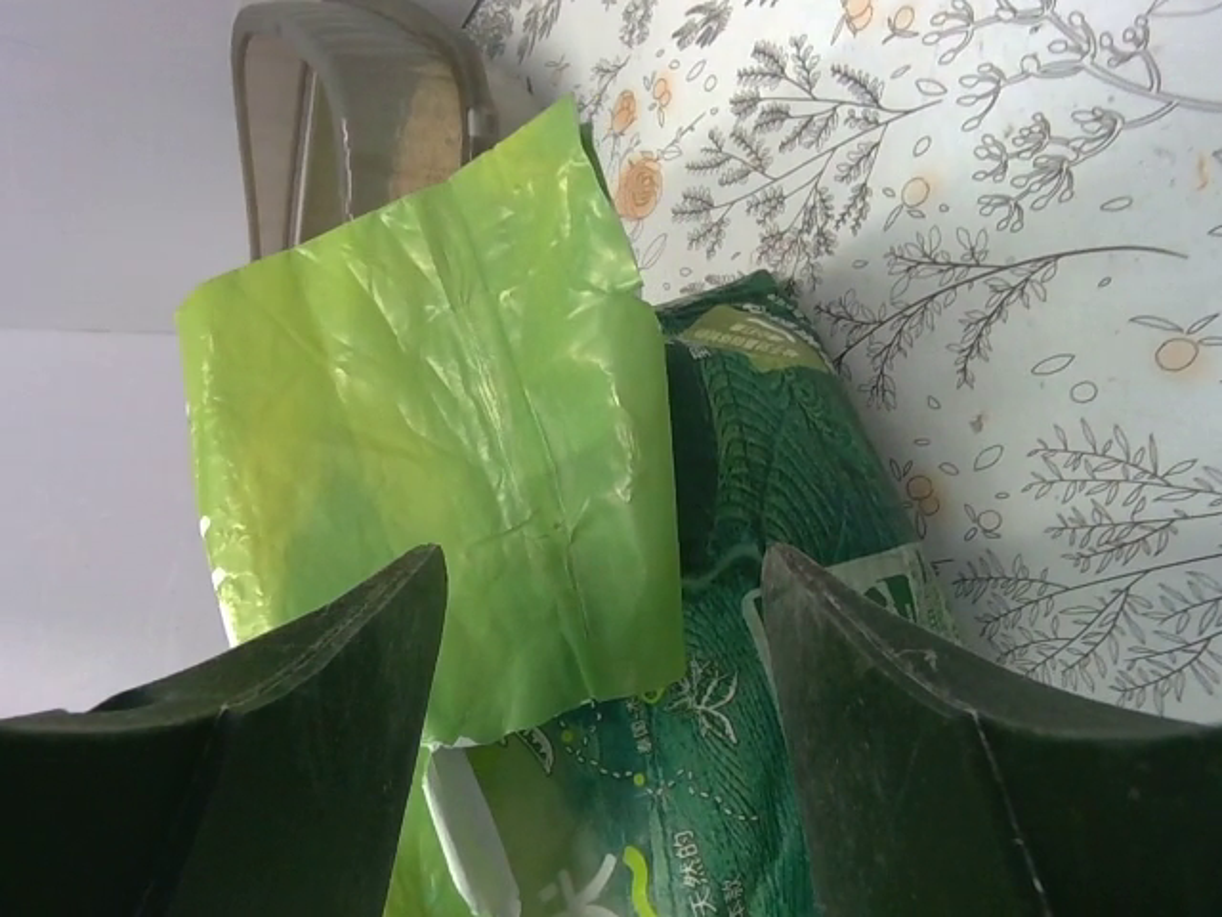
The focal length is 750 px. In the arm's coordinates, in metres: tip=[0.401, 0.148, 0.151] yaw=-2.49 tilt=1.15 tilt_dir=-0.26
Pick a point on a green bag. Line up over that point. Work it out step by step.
Green bag: at (440, 373)
Going straight down, the gripper lands at: (842, 529)
Error right in the picture: about -0.053 m
Error up in the picture: about 0.039 m
Picture right, in the arm's axes = (cos(yaw), sin(yaw)) = (cos(-2.49), sin(-2.49)) = (-0.795, -0.606)
Picture up, in the arm's axes = (-sin(yaw), cos(yaw)) = (0.606, -0.795)
Move = error right * picture right + error up * picture up = -0.053 * (-0.795, -0.606) + 0.039 * (0.606, -0.795) = (0.066, 0.001) m
Goal = tip + move = (0.401, 0.148) + (0.066, 0.001) = (0.467, 0.149) m
Length of the move = sqrt(0.066^2 + 0.001^2) = 0.066 m
Lined up already (within 0.02 m)? 0.066 >= 0.02, so no
